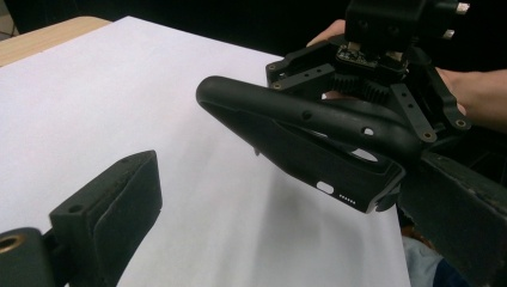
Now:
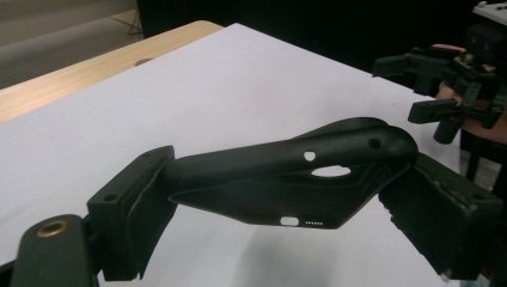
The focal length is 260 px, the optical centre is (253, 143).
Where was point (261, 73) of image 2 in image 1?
[162, 70]
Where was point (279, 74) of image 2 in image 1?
[185, 69]
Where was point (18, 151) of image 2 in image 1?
out of view
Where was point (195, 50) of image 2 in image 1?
[72, 51]
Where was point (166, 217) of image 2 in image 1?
on the gripper
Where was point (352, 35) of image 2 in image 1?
[264, 23]
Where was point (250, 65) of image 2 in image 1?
[148, 62]
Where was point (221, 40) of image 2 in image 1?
[109, 35]
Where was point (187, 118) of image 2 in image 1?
[58, 141]
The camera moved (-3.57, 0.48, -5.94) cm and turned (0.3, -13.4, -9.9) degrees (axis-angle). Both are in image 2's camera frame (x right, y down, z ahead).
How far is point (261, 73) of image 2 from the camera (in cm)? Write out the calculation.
Same point in image 1: (162, 70)
Lens distortion: small
With the camera's turn undone = (162, 70) rotated by (-0.3, 13.4, 9.9) degrees = (239, 66)
Shift in x = 239 − 261 = -22 px
Pixels from centre = 239 − 253 = -14 px
Depth = (focal length × move right − pixels from centre × move ahead) ÷ shift = (260 × (-3.57) − (-14) × (-5.94)) ÷ (-22) = (-928.2 − 83.16) ÷ (-22) = -1011.36 ÷ (-22) = 46.0 cm
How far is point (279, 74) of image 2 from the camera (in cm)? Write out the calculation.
Same point in image 1: (185, 69)
Lens distortion: small
With the camera's turn undone = (185, 69) rotated by (-0.3, 13.4, 9.9) degrees = (260, 67)
Shift in x = 260 − 279 = -19 px
Pixels from centre = 260 − 253 = 7 px
Depth = (focal length × move right − pixels from centre × move ahead) ÷ shift = (260 × (-3.57) − 7 × (-5.94)) ÷ (-19) = (-928.2 − (-41.58)) ÷ (-19) = -886.62 ÷ (-19) = 46.7 cm
